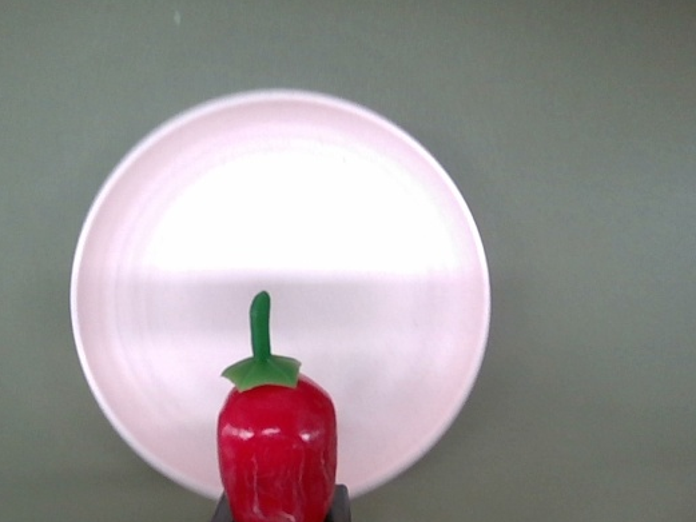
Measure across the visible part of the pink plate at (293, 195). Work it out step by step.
True size ≈ 19.9 cm
Edge pixels: (71, 295), (488, 291)
Size in pixels = √((488 − 71)² + (295 − 291)²) = 417 px
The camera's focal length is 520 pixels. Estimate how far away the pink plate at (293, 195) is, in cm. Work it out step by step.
Distance from the camera = focal length × true size / size in pixels = 520 × 19.9 / 417 = 24.8 cm
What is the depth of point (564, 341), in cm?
28.5
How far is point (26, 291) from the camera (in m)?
0.26
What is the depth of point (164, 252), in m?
0.25
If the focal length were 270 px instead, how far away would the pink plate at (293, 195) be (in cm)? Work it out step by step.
Distance from the camera = focal length × true size / size in pixels = 270 × 19.9 / 417 = 12.9 cm
